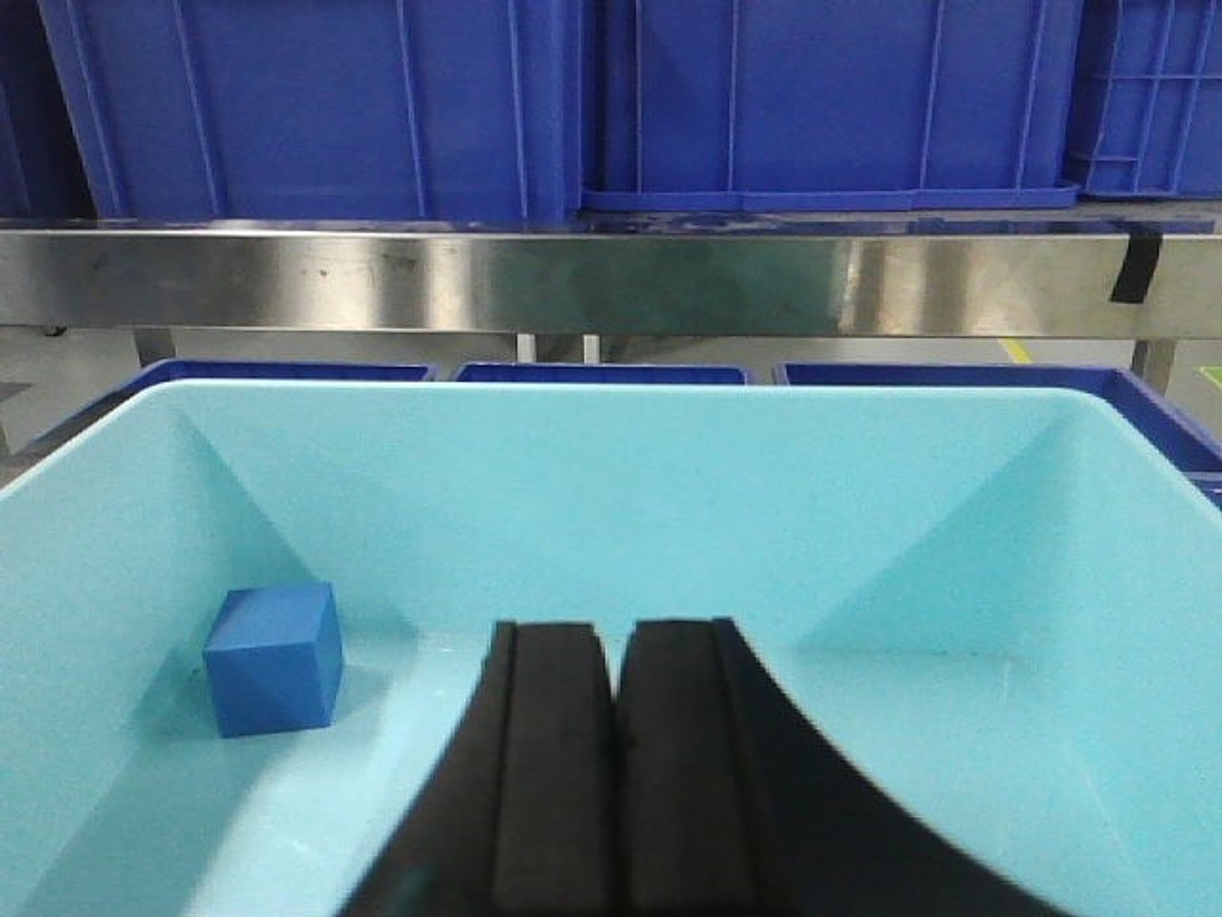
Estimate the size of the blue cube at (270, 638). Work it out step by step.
Physical span ≈ 4.8 cm
Endpoints: (265, 586), (281, 731)
Apparent span = √((281 - 265)² + (731 - 586)²) = 146 px
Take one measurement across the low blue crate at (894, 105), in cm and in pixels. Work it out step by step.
Physical span ≈ 32.1 cm
Endpoints: (606, 105), (1068, 105)
Apparent span = 1068 - 606 = 462 px
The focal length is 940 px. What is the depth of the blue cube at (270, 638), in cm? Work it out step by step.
Distance from the camera = focal length · physical span / apparent span = 940 · 4.8 / 146 = 30.9 cm
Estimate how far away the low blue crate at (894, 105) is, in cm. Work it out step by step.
Distance from the camera = focal length · physical span / apparent span = 940 · 32.1 / 462 = 65.3 cm
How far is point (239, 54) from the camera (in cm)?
57.4
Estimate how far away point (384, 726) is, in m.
0.32
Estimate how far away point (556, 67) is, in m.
0.57
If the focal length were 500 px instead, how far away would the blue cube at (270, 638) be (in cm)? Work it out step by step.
Distance from the camera = focal length · physical span / apparent span = 500 · 4.8 / 146 = 16.4 cm
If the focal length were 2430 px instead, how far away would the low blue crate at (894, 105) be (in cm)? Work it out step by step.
Distance from the camera = focal length · physical span / apparent span = 2430 · 32.1 / 462 = 168.8 cm
